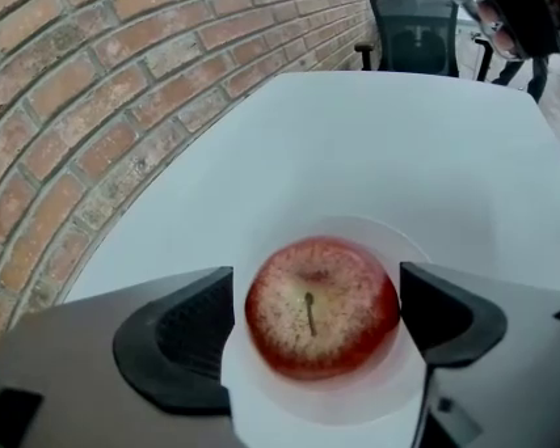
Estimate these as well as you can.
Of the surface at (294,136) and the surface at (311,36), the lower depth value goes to the surface at (294,136).
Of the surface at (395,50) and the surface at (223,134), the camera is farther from the surface at (395,50).
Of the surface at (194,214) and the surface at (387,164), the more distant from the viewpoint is the surface at (194,214).
